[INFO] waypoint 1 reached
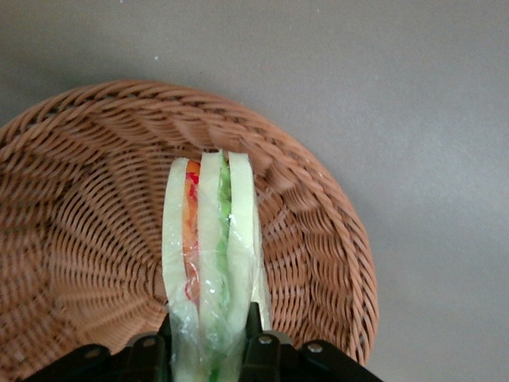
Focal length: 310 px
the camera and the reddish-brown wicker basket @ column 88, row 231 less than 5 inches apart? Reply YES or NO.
NO.
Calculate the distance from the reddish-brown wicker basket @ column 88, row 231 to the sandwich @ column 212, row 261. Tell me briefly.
It's about 6.1 inches.
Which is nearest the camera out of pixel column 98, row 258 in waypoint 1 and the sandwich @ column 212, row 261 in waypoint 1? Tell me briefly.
The sandwich @ column 212, row 261 in waypoint 1 is closer to the camera.
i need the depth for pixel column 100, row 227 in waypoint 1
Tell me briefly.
Maybe 9.4 inches.
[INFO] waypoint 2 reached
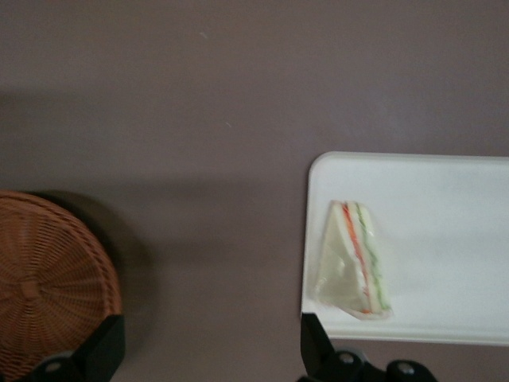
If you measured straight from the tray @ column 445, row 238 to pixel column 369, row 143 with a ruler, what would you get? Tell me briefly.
The distance is about 6.8 inches.
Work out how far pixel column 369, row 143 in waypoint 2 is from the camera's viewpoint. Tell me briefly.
Somewhere near 16.3 inches.
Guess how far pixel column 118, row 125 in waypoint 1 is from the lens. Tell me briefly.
7.8 inches or so.
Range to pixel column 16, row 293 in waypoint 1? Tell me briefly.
Its depth is about 9.4 inches.
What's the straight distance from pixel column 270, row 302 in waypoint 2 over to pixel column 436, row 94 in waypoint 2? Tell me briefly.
14.3 inches
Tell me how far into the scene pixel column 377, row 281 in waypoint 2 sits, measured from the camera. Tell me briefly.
Around 14.2 inches.
